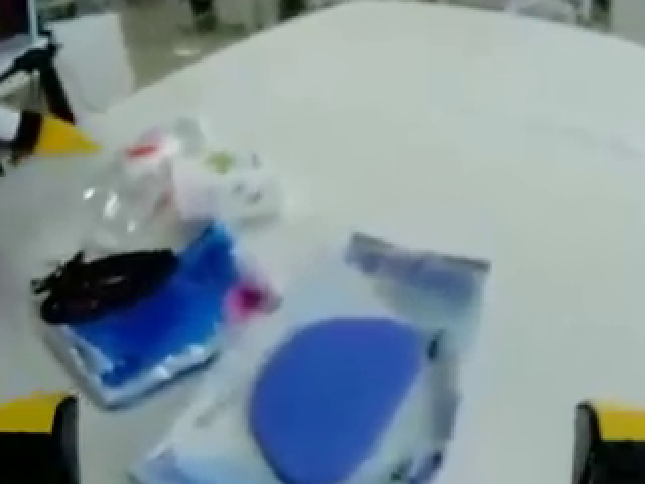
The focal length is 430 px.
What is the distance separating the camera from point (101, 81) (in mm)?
1778

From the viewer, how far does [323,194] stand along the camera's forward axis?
37.0cm

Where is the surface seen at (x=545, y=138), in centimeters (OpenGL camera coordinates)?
(24.2, 11.0, -40.9)

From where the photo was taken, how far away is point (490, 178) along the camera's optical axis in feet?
1.195

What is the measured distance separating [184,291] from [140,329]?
40mm

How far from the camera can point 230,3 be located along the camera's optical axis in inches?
139.99

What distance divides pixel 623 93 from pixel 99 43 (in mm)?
2064

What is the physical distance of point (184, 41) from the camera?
3.842 m

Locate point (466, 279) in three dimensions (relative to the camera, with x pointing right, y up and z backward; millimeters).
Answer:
(87, -23, -248)

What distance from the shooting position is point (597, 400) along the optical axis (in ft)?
0.648

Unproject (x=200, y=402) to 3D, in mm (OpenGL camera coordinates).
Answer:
(-65, -87, -212)

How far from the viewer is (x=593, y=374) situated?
0.691 ft

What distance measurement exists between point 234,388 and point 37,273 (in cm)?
24.1

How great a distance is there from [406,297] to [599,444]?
18.7 cm

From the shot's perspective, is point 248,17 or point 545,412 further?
point 248,17

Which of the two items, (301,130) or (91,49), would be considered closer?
(301,130)

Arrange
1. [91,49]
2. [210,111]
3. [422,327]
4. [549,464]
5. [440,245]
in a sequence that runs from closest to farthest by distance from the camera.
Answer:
[549,464] → [422,327] → [440,245] → [210,111] → [91,49]

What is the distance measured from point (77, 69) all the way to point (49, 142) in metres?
1.874

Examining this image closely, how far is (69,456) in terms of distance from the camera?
78 mm

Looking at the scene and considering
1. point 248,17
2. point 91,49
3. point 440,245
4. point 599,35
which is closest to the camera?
point 440,245

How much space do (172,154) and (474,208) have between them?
272 mm

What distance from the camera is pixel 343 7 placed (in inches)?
38.27

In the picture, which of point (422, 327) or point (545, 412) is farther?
point (422, 327)
